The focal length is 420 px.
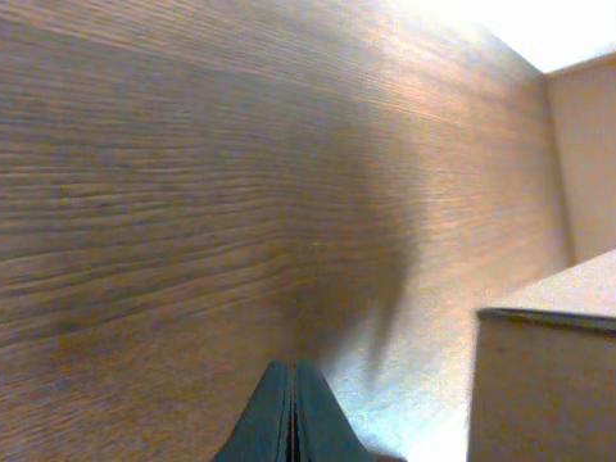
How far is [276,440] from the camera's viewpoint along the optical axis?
61 millimetres

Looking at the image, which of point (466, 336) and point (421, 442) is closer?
point (421, 442)

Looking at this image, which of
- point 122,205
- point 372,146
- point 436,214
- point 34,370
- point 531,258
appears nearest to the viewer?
point 34,370

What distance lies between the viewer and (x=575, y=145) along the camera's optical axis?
78.8 cm

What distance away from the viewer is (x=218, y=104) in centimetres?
18.9

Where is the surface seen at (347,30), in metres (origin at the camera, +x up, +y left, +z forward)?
(0.135, -0.026, 0.280)

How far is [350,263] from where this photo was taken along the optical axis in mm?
249

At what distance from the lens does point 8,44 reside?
0.13m

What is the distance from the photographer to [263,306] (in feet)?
0.64

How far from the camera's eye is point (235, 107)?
196 millimetres

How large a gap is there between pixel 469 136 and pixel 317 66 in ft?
0.79

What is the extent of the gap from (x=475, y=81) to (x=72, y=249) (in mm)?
463

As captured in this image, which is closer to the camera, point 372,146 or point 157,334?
point 157,334

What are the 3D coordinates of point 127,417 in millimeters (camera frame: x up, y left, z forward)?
(-64, 62, 141)

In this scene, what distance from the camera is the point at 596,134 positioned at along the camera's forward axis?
76.7 centimetres

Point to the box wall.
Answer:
(605,359)

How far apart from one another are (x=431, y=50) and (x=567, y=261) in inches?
20.78

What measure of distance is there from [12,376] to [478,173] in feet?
1.39
